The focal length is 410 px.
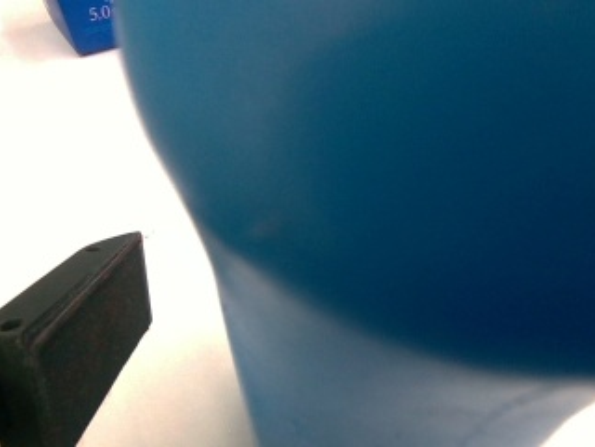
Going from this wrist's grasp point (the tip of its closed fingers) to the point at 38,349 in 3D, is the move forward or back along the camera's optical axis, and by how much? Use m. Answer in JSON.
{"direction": "back", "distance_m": 0.054}

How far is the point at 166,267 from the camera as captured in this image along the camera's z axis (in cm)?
20.4

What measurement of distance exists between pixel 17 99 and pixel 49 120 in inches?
1.69

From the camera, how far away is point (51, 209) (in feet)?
0.755

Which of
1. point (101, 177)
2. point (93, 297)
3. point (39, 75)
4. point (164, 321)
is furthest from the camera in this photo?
point (39, 75)

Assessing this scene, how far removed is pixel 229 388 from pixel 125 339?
0.294 ft

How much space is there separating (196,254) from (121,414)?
0.080 metres

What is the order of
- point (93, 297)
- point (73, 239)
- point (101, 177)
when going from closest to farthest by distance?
point (93, 297) < point (73, 239) < point (101, 177)

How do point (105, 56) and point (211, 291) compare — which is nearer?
point (211, 291)

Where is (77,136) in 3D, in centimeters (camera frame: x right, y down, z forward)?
(-15.1, -5.9, 27.6)

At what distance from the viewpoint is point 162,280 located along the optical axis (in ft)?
0.654

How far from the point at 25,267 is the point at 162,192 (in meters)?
0.079

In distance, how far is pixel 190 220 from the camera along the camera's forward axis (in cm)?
22.5

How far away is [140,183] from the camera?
0.245m

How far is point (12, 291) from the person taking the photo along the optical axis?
0.194 meters

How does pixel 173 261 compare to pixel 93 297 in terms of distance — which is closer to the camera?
pixel 93 297

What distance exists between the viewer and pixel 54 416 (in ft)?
0.206

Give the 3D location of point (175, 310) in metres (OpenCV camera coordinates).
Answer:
(-0.057, 0.040, 0.188)

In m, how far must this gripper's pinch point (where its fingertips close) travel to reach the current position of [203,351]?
0.094

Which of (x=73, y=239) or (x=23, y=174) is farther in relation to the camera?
(x=23, y=174)

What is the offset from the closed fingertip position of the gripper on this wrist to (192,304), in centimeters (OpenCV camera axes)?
(-5.9, 3.2, 7.8)

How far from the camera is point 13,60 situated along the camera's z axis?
0.347m

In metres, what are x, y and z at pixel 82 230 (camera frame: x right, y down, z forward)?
(-0.117, 0.004, 0.220)

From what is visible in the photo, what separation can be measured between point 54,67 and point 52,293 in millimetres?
347

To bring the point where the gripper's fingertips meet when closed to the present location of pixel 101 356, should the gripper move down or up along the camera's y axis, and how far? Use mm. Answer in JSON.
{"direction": "down", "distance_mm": 19}

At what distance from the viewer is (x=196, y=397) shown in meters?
0.162

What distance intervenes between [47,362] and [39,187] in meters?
0.221
